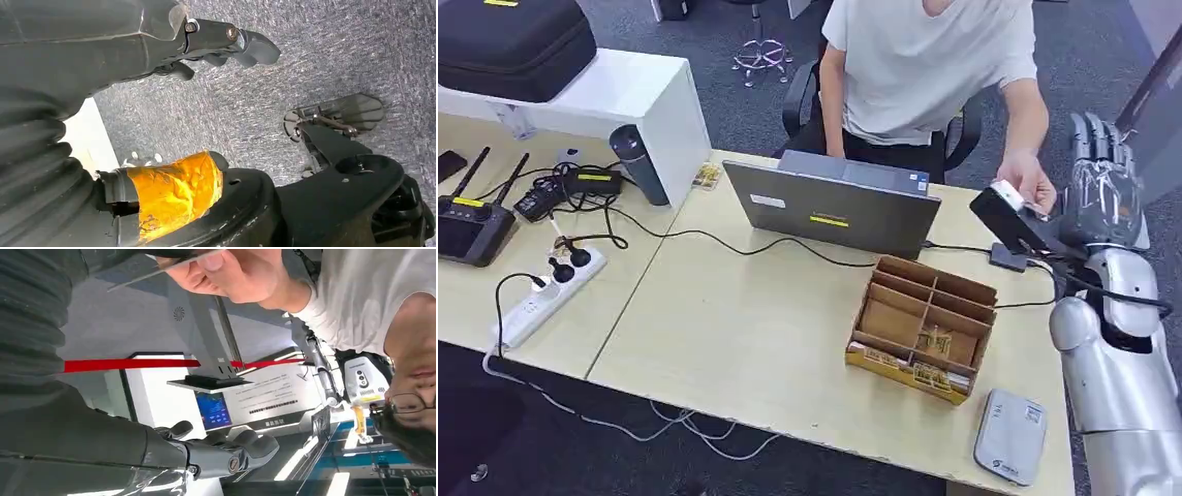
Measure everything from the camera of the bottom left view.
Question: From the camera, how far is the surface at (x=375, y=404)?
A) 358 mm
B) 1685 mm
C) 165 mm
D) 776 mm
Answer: B

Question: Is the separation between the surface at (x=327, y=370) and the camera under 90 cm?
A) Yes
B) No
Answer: B

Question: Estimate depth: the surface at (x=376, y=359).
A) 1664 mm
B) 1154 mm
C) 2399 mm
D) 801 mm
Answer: A

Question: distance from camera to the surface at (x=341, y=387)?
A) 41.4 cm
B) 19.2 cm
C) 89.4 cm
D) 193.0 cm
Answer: D

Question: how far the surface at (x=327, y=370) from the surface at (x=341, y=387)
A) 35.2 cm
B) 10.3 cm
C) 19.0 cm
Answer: C

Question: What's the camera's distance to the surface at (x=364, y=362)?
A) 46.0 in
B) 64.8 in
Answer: B

